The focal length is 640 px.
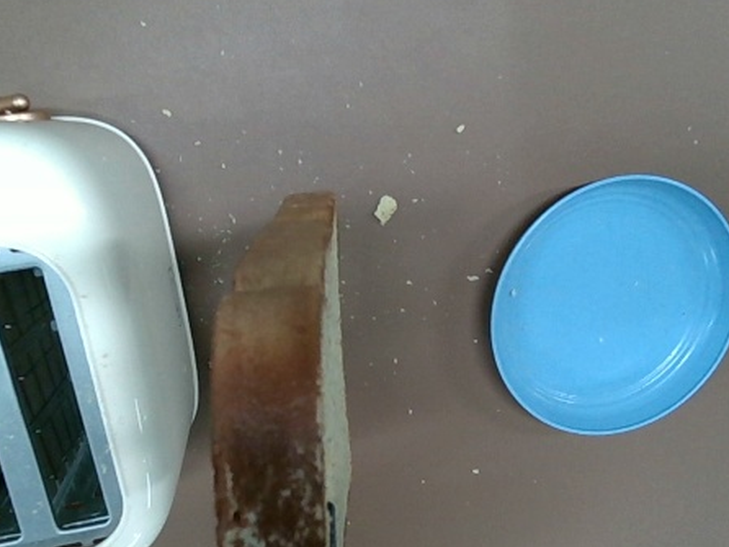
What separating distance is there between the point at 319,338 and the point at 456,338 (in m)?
0.379

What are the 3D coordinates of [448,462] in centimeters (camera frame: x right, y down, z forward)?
(6.7, 15.1, 50.4)

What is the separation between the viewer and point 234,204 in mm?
428

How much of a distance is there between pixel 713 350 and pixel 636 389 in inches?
2.53

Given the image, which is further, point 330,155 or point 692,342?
point 692,342

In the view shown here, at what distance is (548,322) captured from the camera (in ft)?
1.593

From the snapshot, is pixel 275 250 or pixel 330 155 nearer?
pixel 275 250

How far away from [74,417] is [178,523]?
188 millimetres

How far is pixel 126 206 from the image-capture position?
1.021 ft

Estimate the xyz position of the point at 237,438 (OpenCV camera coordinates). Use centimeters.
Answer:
(-2.1, 2.8, 10.4)

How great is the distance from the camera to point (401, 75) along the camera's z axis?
0.429 meters

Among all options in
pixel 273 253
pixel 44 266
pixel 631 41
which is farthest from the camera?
pixel 631 41

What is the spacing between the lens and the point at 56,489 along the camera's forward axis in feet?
0.973

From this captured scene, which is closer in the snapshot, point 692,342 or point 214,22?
point 214,22

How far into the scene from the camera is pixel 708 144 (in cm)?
48.1

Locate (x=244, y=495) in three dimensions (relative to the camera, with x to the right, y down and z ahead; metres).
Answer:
(-0.020, 0.038, 0.104)

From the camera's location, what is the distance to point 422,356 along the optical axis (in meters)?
0.478

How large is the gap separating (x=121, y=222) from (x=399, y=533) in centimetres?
35.2

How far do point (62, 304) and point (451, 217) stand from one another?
27.6 cm

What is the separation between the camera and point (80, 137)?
1.022 ft

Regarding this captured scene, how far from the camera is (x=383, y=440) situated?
48.8cm

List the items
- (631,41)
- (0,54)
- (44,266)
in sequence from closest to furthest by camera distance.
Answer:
(44,266) < (0,54) < (631,41)

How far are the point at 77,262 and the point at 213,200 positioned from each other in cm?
16.9
